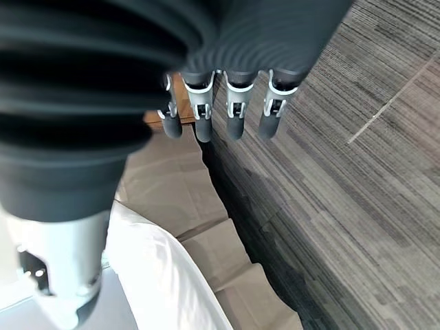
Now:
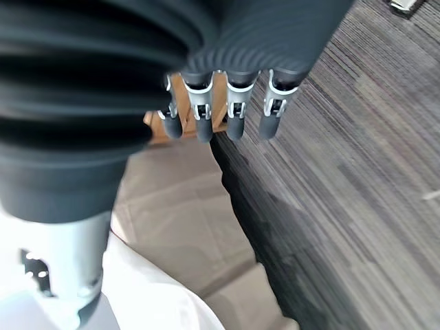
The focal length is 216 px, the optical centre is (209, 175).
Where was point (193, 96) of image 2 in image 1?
on the gripper
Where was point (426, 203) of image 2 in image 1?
[351, 148]
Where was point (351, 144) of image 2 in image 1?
[292, 111]
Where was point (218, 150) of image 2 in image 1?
hidden
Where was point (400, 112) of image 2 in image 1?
[319, 78]
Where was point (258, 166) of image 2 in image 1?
[234, 146]
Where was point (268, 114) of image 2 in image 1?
on the gripper
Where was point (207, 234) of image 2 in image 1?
[186, 197]
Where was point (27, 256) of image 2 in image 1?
on the gripper
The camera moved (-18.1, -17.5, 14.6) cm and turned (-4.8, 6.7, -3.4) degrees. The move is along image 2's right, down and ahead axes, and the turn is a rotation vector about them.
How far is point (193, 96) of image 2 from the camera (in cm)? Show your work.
Same point in image 1: it moves with the camera, so can't triangulate
Estimated depth ≈ 13.7 cm
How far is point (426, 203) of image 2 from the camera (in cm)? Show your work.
Same point in image 1: (351, 148)
Lens distortion: small
With the camera's turn undone = (351, 148) rotated by (4.8, -6.7, 3.4) degrees = (320, 139)
Shift in x = 320 − 426 = -106 px
Pixels from centre = 320 − 209 = 111 px
Depth = (focal length × move right − pixels from centre × move ahead) / shift = (216 × (-18.1) − 111 × 14.6) / (-106) = (-3909.6 − 1620.6) / (-106) = -5530.2 / (-106) = 52.2 cm
